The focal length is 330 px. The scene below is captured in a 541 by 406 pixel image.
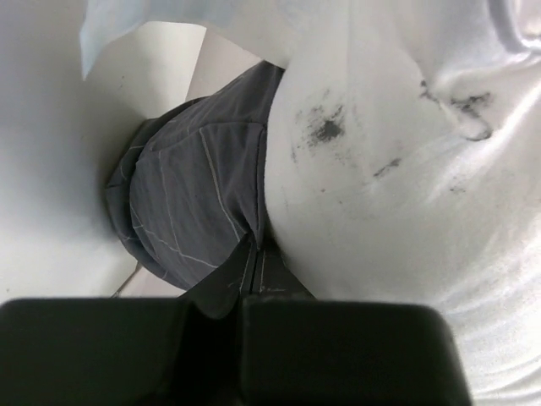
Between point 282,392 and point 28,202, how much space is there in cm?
33.5

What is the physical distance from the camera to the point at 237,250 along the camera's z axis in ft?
0.396

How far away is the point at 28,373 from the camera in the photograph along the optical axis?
3.0 centimetres

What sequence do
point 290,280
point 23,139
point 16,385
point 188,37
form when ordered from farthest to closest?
point 188,37 > point 23,139 > point 290,280 > point 16,385

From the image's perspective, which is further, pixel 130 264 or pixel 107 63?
pixel 130 264

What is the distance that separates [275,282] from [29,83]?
255mm

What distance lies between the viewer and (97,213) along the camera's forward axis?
0.443 metres

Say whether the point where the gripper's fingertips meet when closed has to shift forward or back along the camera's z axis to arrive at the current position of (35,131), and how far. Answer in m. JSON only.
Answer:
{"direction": "forward", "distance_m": 0.114}

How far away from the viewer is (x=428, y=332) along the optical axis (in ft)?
0.104

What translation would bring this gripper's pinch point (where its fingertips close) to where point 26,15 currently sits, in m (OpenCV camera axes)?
(-0.154, -0.141, 0.066)

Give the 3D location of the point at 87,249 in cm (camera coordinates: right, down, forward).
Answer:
(-25.1, 6.0, 45.2)

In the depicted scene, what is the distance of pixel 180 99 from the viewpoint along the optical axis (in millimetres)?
634

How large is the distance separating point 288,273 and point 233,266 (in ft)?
0.058

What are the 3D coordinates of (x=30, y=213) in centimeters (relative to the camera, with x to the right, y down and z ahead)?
(-21.6, 0.7, 29.6)

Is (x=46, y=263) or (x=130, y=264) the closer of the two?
(x=46, y=263)

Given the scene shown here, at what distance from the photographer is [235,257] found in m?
0.113

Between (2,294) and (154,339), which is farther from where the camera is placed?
(2,294)

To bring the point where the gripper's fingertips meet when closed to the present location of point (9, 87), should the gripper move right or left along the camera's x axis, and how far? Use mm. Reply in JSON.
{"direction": "left", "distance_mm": 171}

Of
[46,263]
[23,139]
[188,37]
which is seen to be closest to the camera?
[23,139]

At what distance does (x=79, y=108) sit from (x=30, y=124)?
0.208 feet

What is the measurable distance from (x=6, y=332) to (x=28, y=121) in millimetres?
282

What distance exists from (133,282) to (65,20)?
615mm

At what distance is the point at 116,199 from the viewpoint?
0.425m

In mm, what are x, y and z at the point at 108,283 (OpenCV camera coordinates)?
(-296, 142, 603)

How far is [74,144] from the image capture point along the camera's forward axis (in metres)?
0.327

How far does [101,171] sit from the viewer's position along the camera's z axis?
0.409 meters

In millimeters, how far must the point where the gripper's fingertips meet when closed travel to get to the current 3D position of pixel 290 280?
58
